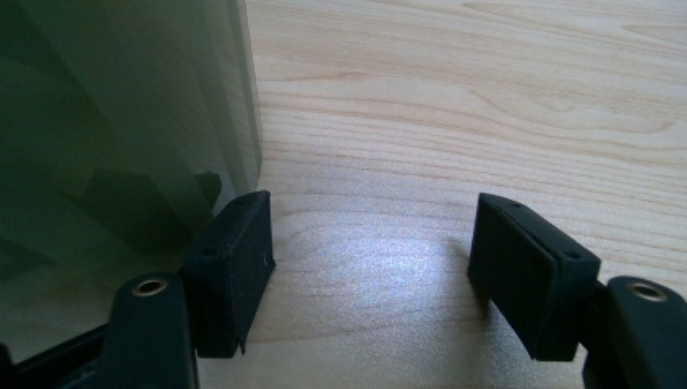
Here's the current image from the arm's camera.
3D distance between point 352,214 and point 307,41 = 9.0 cm
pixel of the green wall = 122,122
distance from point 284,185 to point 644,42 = 17.8 cm
